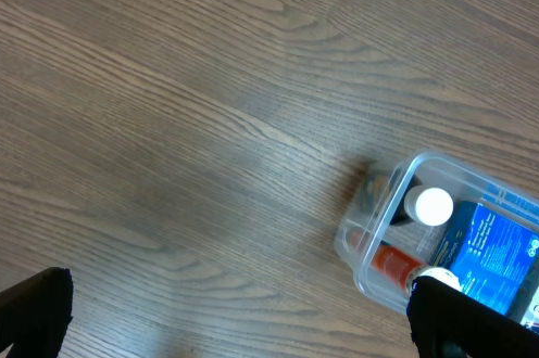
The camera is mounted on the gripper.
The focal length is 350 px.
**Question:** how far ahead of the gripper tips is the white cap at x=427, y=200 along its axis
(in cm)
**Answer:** About 15.7 centimetres

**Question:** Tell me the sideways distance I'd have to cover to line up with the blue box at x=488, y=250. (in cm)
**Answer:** Right 25.3 centimetres

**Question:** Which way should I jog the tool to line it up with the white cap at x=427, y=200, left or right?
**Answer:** Right

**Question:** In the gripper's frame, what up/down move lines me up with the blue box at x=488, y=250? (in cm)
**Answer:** Down 16.4 centimetres

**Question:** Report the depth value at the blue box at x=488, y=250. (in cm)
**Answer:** About 35.6 centimetres

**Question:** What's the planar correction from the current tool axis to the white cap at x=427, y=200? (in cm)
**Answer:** Right 14.2 centimetres and down 7.0 centimetres

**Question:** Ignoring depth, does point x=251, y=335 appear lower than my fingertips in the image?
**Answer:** Yes

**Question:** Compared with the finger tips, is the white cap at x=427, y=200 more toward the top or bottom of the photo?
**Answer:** Top

